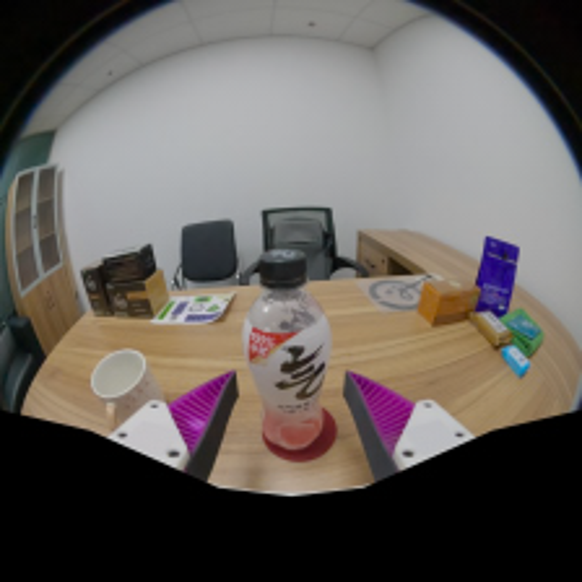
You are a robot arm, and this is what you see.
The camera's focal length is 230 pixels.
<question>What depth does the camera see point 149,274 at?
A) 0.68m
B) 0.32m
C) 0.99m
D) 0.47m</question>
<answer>D</answer>
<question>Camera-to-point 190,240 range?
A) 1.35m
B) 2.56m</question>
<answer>A</answer>
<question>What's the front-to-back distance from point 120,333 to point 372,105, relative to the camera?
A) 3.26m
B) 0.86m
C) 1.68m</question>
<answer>B</answer>
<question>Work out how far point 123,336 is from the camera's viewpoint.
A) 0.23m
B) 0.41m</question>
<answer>B</answer>
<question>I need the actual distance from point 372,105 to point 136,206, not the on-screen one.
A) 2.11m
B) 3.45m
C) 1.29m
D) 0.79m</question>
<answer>A</answer>
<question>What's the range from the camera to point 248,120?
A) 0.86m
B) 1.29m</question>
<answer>B</answer>
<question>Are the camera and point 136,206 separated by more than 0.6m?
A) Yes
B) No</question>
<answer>A</answer>
